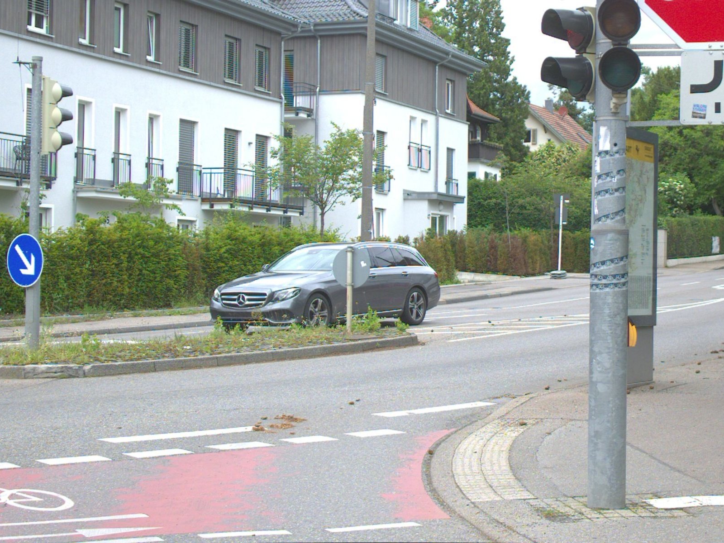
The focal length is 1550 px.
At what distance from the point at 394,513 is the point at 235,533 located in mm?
1220

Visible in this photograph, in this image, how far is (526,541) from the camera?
8.15 meters

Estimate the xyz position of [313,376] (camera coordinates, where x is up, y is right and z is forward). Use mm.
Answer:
(-1170, -542, 17479)

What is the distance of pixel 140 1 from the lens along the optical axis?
4505 centimetres

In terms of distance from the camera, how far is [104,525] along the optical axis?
27.9 feet

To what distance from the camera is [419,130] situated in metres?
63.0

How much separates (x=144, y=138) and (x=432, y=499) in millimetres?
36602

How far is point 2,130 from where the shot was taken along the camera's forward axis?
3912 centimetres

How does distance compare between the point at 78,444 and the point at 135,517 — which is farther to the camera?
the point at 78,444

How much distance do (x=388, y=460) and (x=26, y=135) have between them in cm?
3054

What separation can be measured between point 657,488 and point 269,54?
44.2 m

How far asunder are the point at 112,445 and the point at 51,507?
252 cm

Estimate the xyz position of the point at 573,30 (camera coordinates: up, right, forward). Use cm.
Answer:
(139, 123, 899)

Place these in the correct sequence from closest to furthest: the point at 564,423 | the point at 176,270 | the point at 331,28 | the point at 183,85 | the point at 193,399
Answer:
the point at 564,423
the point at 193,399
the point at 176,270
the point at 183,85
the point at 331,28

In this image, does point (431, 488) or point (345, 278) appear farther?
point (345, 278)

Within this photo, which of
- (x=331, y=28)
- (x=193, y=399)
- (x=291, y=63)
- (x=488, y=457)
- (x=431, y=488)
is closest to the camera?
(x=431, y=488)

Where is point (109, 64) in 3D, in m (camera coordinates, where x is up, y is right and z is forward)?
(5.75, -7.07, 43.52)

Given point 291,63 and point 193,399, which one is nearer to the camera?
point 193,399

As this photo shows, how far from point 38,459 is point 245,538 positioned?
10.2 ft

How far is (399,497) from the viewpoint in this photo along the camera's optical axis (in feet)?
31.3

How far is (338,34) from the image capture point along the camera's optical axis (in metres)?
59.6

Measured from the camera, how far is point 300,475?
408 inches

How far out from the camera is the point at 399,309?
85.8 feet
